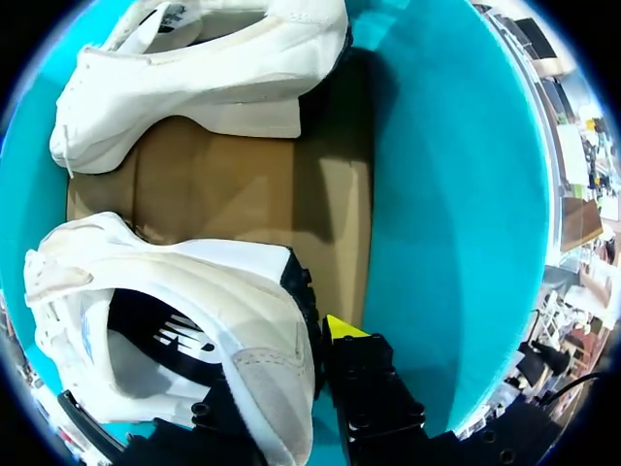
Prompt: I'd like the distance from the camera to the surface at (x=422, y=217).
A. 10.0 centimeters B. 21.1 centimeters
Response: A.

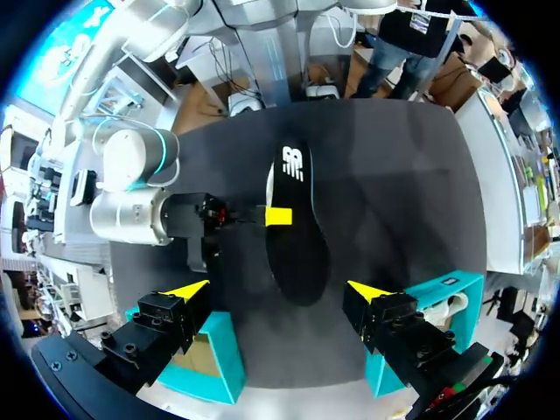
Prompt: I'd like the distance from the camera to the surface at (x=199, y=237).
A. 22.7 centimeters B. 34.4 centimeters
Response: A.

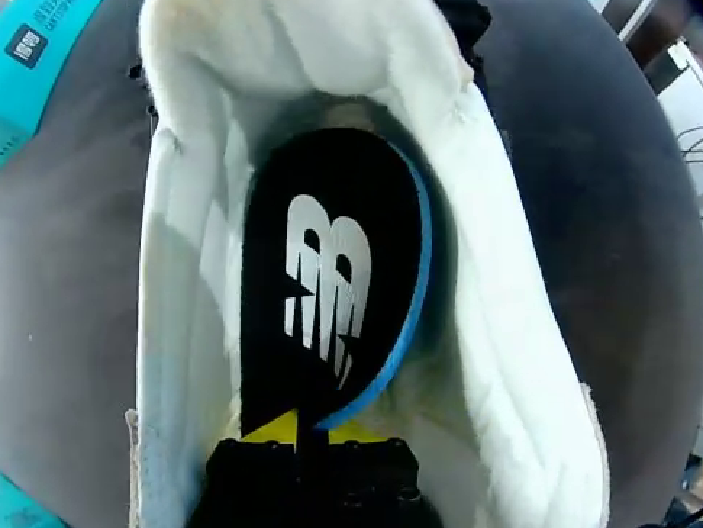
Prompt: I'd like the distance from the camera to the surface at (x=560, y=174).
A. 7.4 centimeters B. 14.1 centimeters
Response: B.

